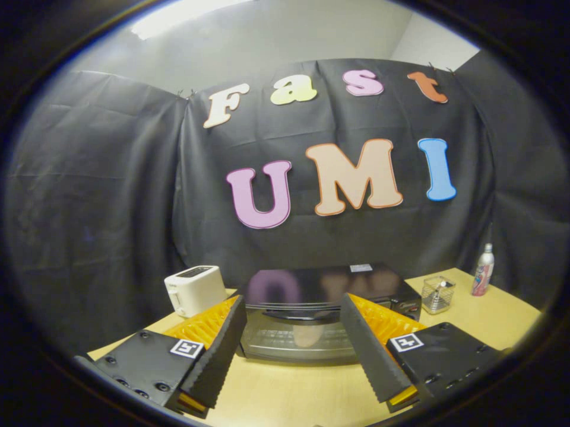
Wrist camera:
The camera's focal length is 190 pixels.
Q1. Any idea how far the toaster oven seen at (318, 320) is from point (435, 161)? Report lengths in cm.
A1. 84.6 cm.

Q2. Say how much deeper point (294, 366) sits than the toaster oven seen at (318, 320). Report lengths in cm.
A2. 3.7 cm.

Q3. Quick one: depth of the white toaster seen at (195, 289)? Report lengths in cm.
A3. 52.9 cm.

Q4. Does point (205, 345) sit beyond the 4 cm mark from the camera? (yes/no)
A4. Yes.

Q5. Relative to the camera, is point (294, 179) nearer than point (179, 172)? (yes/no)
A5. Yes.

Q6. depth of point (374, 255)
Report lengths in cm.
A6. 71.3 cm.

